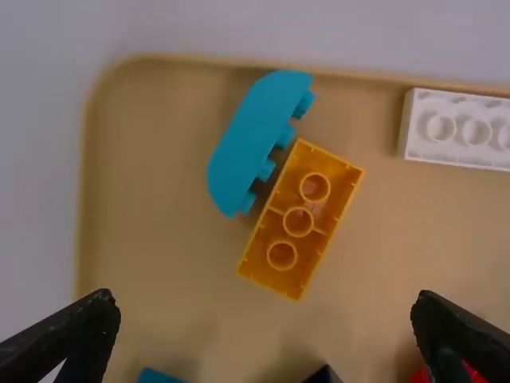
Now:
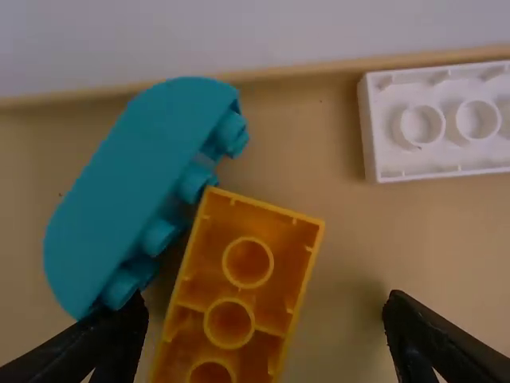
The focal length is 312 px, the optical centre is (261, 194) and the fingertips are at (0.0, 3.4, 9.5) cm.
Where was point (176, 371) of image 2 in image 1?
[262, 247]
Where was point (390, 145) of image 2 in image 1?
[417, 136]
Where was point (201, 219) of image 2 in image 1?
[291, 157]
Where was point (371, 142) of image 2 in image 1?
[407, 132]
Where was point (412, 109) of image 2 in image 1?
[437, 117]
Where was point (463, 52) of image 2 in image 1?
[479, 86]
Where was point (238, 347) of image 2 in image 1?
[301, 237]
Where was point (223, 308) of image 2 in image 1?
[295, 213]
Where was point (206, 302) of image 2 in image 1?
[286, 208]
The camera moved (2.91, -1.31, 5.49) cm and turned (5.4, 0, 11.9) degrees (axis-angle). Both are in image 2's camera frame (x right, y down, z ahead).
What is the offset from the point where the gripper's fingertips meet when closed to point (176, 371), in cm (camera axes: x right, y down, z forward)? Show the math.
Match in image 1: (262, 247)
Lens distortion: small
With the camera's turn undone = (262, 247) rotated by (-5.4, 0, -11.9) degrees = (276, 276)
Parallax in x = 276 - 176 = 100 px
Pixels from centre = 276 - 261 = 15 px
Depth = (focal length * move right - pixels from centre * move ahead) / parallax = (312 * 2.91 - 15 * 5.49) / 100 = (907.92 - 82.35) / 100 = 825.57 / 100 = 8.3 cm
Right of the camera = (x - centre x) * depth / focal length = (176 - 261) * 8.3 / 312 = -2.3 cm
Down from the camera = (y - centre y) * depth / focal length = (371 - 194) * 8.3 / 312 = 4.7 cm
From the fingertips = (right, down, depth) - fingertips = (-2.3, 4.7, 8.3) - (0.0, 3.4, 9.5) = (-2.3, 1.3, -1.2) cm
Would closing now pinch that exact spot? maybe
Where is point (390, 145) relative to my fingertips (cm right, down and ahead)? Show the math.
Match in image 1: (417, 136)
Lens distortion: small, but the parallax is too slight for a reliable depth
Depth ~ 9.4 cm
Right of the camera = (x - centre x) * depth / focal length = (390 - 261) * 9.4 / 312 = 3.9 cm
Down from the camera = (y - centre y) * depth / focal length = (145 - 194) * 9.4 / 312 = -1.5 cm
From the fingertips = (right, down, depth) - fingertips = (3.9, -1.5, 9.4) - (0.0, 3.4, 9.5) = (3.9, -4.9, -0.1) cm
Would closing now pinch that exact spot? no
